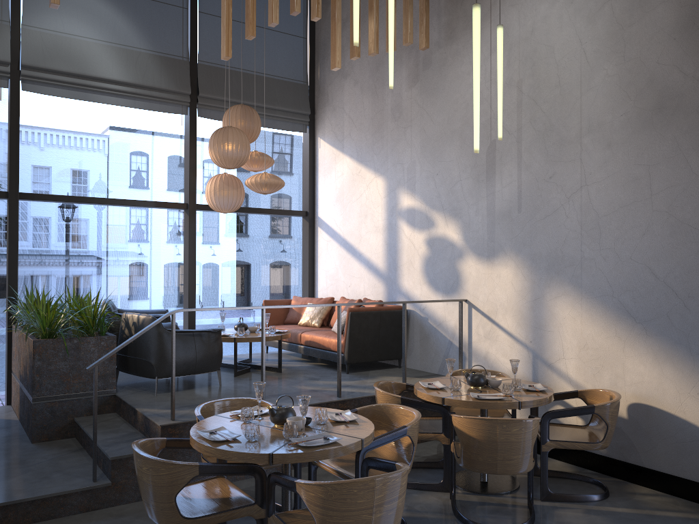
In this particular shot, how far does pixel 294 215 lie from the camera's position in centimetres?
888

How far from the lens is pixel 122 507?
431cm

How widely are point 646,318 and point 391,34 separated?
3103 mm

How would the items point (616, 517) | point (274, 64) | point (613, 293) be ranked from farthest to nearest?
1. point (274, 64)
2. point (613, 293)
3. point (616, 517)

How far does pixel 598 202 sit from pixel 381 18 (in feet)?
13.2

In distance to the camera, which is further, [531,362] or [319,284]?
[319,284]

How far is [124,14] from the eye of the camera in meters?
7.53

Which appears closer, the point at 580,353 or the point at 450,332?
the point at 580,353

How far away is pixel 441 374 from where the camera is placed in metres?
6.70

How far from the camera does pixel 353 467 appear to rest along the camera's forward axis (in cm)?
389

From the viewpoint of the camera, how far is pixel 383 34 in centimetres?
766

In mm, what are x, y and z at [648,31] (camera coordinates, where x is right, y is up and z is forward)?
(2360, 1821, 4784)

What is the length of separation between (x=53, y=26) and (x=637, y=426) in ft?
24.2

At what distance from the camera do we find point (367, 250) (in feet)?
25.9

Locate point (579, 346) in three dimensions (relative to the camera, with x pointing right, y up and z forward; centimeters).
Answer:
(200, -74, 526)

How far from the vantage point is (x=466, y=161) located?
6423mm

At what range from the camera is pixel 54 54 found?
277 inches

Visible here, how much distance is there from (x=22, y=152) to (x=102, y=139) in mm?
2845

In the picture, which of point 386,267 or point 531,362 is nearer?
point 531,362

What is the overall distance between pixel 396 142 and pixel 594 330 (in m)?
3.40

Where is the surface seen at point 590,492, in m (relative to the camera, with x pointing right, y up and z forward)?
(1.84, -1.76, 4.62)

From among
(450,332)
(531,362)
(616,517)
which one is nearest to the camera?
(616,517)

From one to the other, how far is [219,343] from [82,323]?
1.31 meters
